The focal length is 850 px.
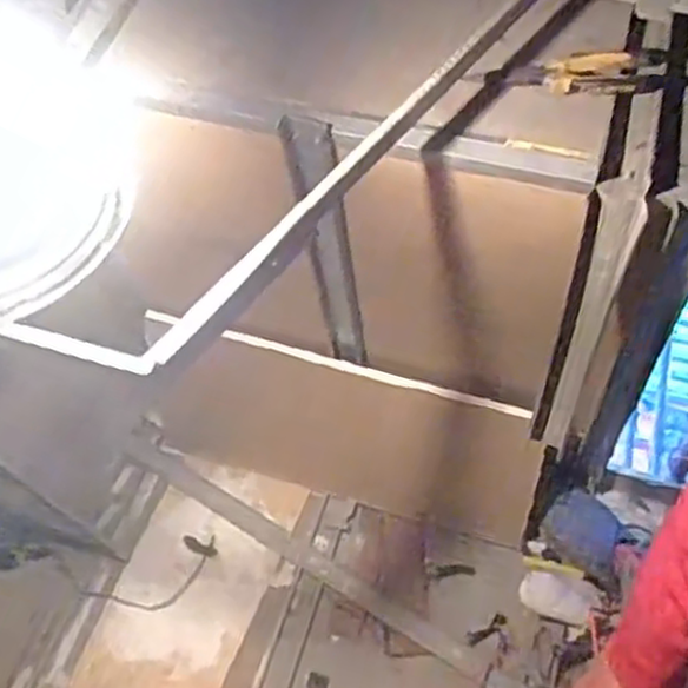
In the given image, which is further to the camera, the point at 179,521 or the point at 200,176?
the point at 179,521

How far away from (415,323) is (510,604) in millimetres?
598

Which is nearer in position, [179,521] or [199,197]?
[199,197]

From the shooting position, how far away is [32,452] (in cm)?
167.8

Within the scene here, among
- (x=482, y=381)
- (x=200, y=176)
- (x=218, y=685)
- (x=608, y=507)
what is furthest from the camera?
(x=608, y=507)

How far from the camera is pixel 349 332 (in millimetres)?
1317

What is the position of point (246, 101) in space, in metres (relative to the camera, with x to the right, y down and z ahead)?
(-0.110, -0.274, 0.943)

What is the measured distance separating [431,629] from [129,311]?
0.763 m

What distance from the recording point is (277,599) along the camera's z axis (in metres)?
1.576

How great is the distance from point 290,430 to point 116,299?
42.7 centimetres

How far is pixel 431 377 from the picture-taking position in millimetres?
1343

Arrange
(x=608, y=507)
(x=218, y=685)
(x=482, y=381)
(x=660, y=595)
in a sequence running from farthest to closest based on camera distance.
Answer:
(x=608, y=507)
(x=218, y=685)
(x=482, y=381)
(x=660, y=595)

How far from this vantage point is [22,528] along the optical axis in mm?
1654

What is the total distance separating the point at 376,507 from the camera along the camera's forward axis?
163.2 cm

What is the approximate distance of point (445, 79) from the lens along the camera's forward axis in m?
0.815

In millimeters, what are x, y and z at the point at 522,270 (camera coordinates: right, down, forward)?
(225, -93, 1052)

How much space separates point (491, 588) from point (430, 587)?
0.358 ft

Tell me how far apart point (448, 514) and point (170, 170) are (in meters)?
0.870

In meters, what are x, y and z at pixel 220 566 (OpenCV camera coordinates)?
(-0.218, 0.392, 1.607)

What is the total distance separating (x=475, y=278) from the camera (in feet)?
3.601

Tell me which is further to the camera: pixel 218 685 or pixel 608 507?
pixel 608 507

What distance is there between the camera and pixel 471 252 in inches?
41.26

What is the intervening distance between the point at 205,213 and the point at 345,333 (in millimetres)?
316
